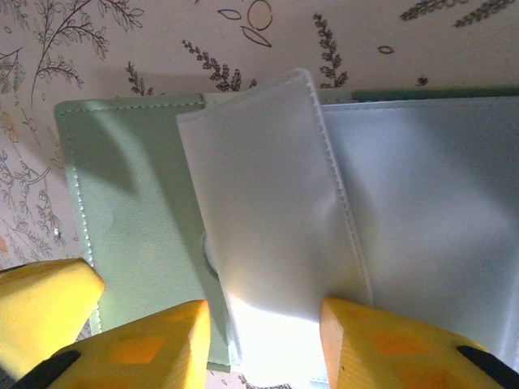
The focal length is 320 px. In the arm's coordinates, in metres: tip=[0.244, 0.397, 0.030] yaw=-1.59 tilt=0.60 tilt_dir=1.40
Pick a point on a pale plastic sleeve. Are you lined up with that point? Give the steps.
Pale plastic sleeve: at (268, 203)
Spot straight below the gripper: (272, 308)
Error right in the image ≈ -0.002 m
Error up in the image ≈ 0.033 m
Image right, in the arm's axes = (cos(yaw), sin(yaw)) = (cos(-1.59), sin(-1.59)) = (-0.019, -1.000)
Image up, in the arm's axes = (-sin(yaw), cos(yaw)) = (1.000, -0.019)
Move = error right × image right + error up × image up = -0.002 × (-0.019, -1.000) + 0.033 × (1.000, -0.019) = (0.033, 0.001) m
Target = tip + move = (0.244, 0.397) + (0.033, 0.001) = (0.277, 0.398) m
Length of the move = √(0.033² + 0.001²) = 0.033 m
Lined up (within 0.02 m)? 0.033 ≥ 0.02, so no
